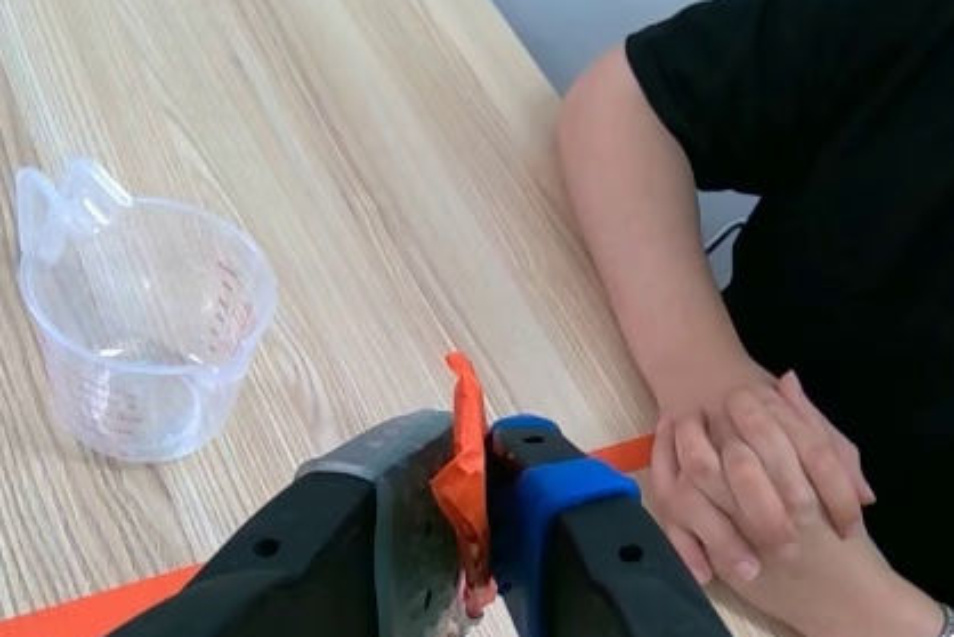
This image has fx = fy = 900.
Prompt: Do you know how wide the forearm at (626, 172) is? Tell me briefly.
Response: Best guess: 77 mm.

